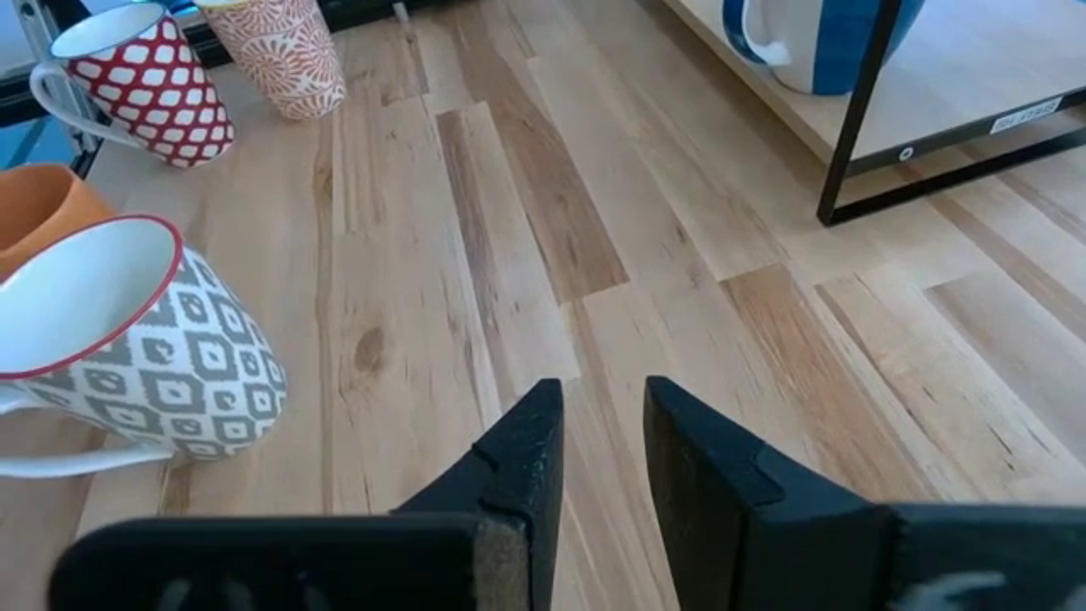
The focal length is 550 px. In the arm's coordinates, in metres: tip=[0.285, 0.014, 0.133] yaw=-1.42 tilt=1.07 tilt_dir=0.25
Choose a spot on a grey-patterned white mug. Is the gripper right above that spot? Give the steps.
Grey-patterned white mug: at (138, 350)
Spot straight below the gripper: (645, 585)
Gap right in the picture ≈ -0.183 m
Gap up in the picture ≈ 0.067 m
Picture right, in the arm's axes = (cos(yaw), sin(yaw)) = (cos(-1.42), sin(-1.42)) = (0.150, -0.989)
Picture up, in the arm's axes = (-sin(yaw), cos(yaw)) = (0.989, 0.150)
Move = gap right × picture right + gap up × picture up = -0.183 × (0.150, -0.989) + 0.067 × (0.989, 0.150) = (0.039, 0.191) m
Target = tip + move = (0.285, 0.014) + (0.039, 0.191) = (0.324, 0.205) m
Length of the move = √(0.039² + 0.191²) = 0.195 m
Lined up (within 0.02 m)? 0.195 ≥ 0.02, so no
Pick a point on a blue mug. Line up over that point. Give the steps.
Blue mug: at (817, 28)
Spot straight below the gripper: (645, 585)
Gap right in the picture ≈ 0.117 m
Gap up in the picture ≈ 0.230 m
Picture right, in the arm's axes = (cos(yaw), sin(yaw)) = (cos(-1.42), sin(-1.42)) = (0.150, -0.989)
Picture up, in the arm's axes = (-sin(yaw), cos(yaw)) = (0.989, 0.150)
Move = gap right × picture right + gap up × picture up = 0.117 × (0.150, -0.989) + 0.230 × (0.989, 0.150) = (0.245, -0.081) m
Target = tip + move = (0.285, 0.014) + (0.245, -0.081) = (0.530, -0.067) m
Length of the move = √(0.245² + (-0.081)²) = 0.258 m
Lined up to begin with (within 0.02 m)? 0.258 ≥ 0.02, so no
